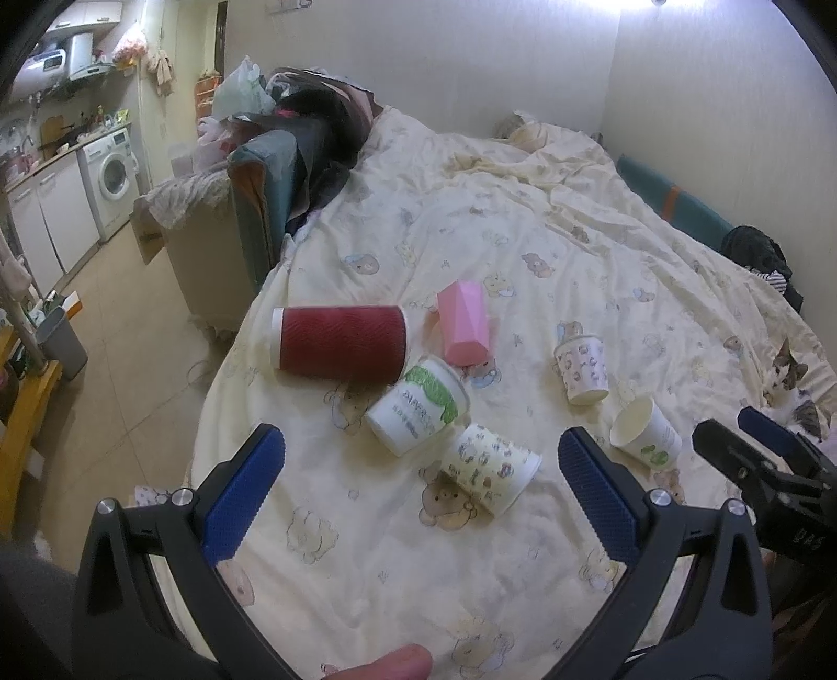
Question: If you were aiming the camera, would you swing it left or right to put the patterned cup seen at 579,357 dead centre?
Answer: right

Question: In a frame centered on the patterned cup seen at 579,357 with image x pointing right, is the x coordinate of the red ribbed cup seen at 338,343 positive or negative?
Answer: negative

